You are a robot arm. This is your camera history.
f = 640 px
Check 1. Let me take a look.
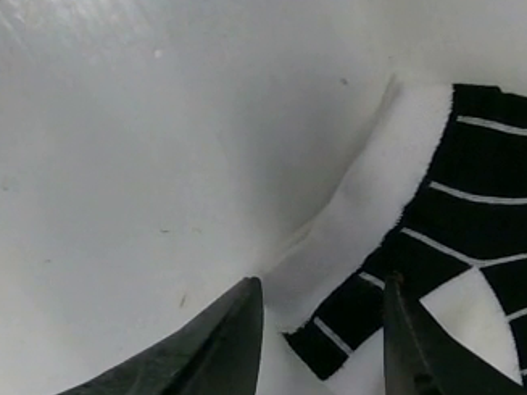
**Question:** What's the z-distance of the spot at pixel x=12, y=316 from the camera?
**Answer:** 6.8 in

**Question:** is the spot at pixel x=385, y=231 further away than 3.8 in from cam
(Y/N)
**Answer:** Y

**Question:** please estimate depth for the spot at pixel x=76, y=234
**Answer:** 6.4 in

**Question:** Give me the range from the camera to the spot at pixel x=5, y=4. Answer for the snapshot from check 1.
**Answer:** 5.7 in

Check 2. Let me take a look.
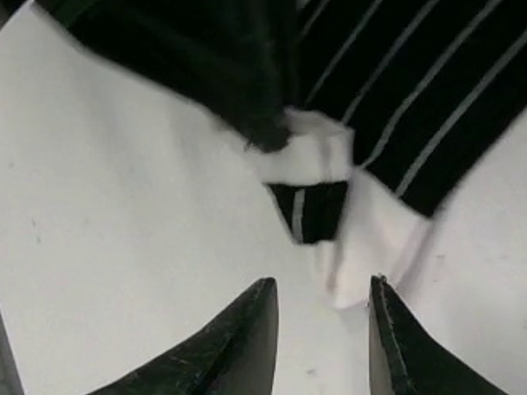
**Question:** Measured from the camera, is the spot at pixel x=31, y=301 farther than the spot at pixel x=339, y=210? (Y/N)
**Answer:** Y

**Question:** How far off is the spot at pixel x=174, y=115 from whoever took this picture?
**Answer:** 10.3 in

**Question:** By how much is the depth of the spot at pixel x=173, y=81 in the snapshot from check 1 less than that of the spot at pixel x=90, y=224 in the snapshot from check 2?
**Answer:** 5.2 in

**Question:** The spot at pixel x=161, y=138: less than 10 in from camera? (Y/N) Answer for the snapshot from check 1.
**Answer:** Y

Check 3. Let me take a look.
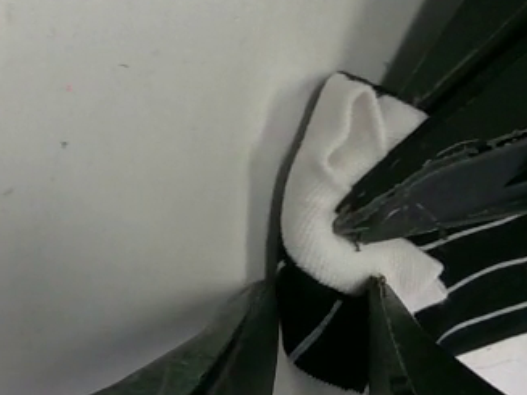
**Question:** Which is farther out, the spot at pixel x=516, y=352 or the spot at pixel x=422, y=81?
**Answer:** The spot at pixel x=516, y=352

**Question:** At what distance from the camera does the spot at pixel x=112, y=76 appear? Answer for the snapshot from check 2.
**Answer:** 10.9 in

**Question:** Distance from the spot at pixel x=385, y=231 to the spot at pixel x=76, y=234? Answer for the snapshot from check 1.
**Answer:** 3.0 in

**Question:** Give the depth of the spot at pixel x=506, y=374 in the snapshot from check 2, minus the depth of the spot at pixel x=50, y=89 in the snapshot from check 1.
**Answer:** 2.0 in

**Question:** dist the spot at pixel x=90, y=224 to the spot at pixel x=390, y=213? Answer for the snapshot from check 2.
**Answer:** 5.3 in

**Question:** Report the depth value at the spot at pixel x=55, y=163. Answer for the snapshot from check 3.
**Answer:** 4.9 in

